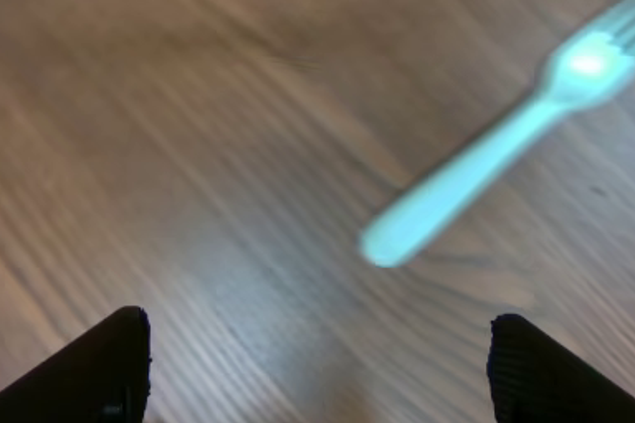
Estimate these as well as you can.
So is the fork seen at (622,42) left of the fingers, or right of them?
right
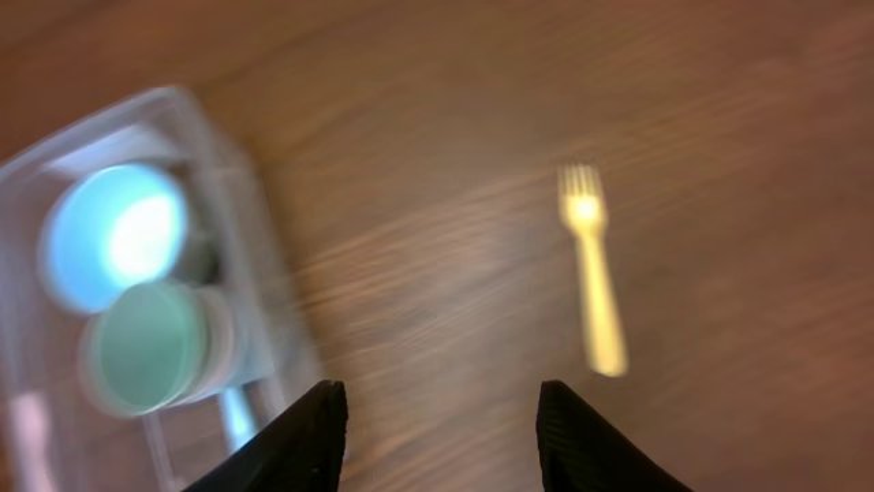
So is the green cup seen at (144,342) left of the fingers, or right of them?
left
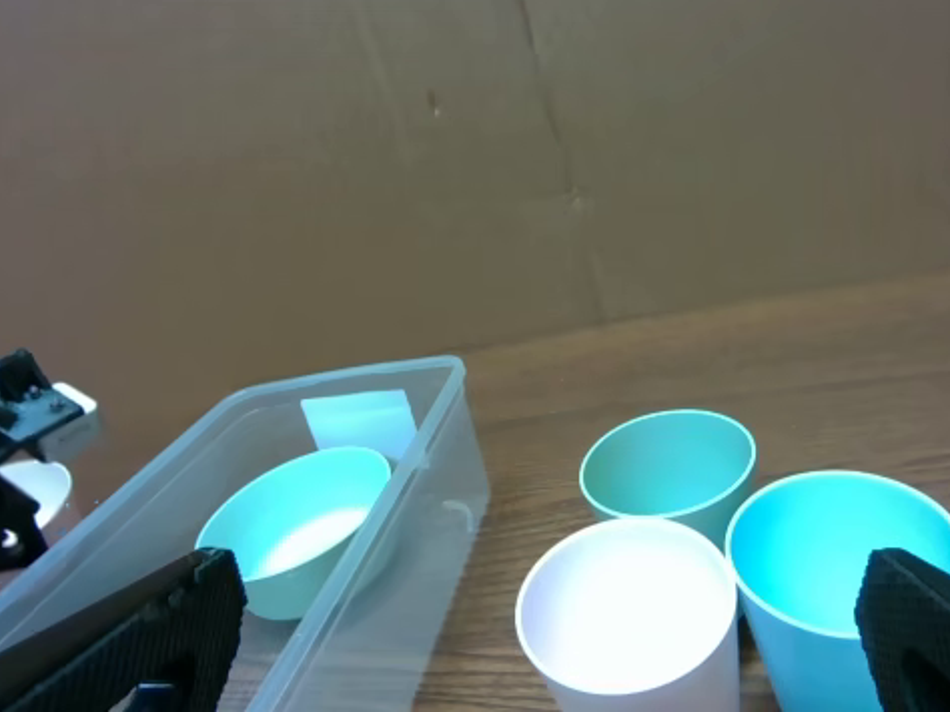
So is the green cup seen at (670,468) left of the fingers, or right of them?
right
